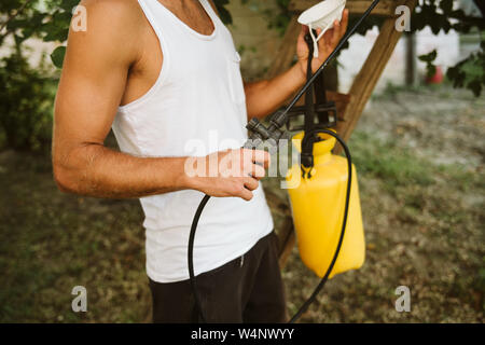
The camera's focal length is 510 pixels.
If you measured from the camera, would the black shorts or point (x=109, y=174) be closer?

Point (x=109, y=174).

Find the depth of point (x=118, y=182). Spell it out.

Eight hundred thirty-two millimetres.

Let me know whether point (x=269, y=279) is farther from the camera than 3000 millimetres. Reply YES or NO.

NO.

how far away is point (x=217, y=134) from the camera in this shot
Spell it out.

Nine hundred seventy-three millimetres.

